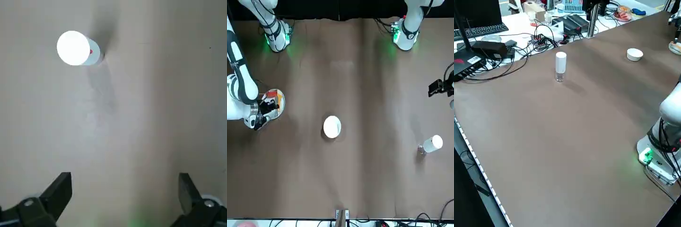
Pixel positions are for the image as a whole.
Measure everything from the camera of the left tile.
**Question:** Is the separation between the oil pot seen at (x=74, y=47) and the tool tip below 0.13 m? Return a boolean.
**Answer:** false

